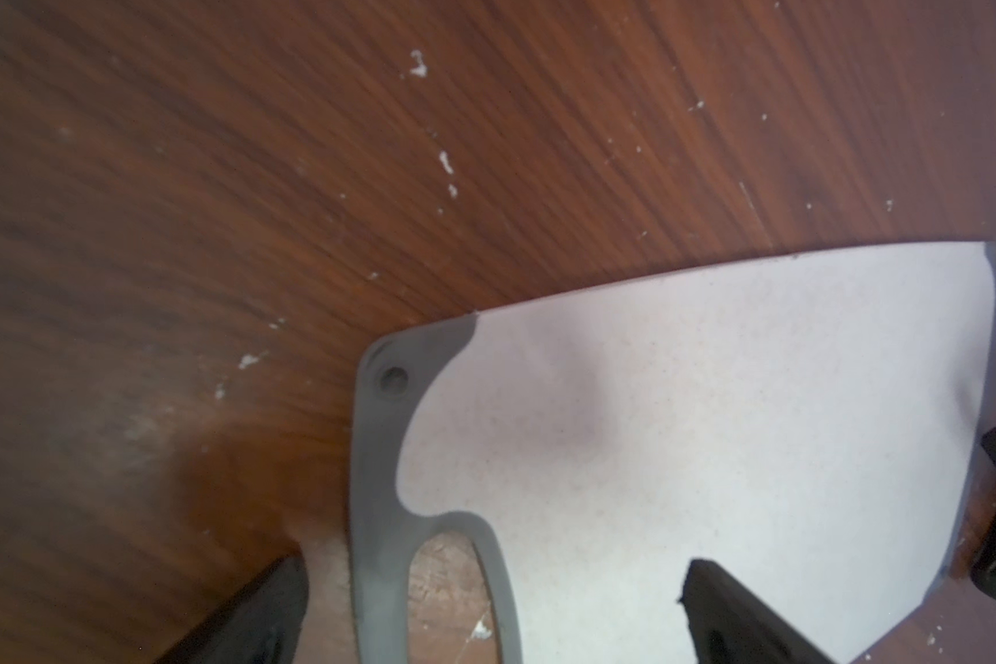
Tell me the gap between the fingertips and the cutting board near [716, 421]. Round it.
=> 10 cm
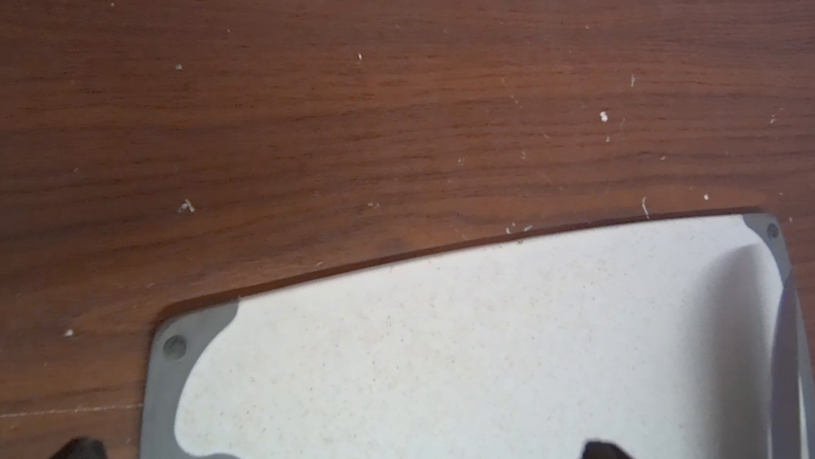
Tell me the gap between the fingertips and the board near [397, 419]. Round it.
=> 11 cm
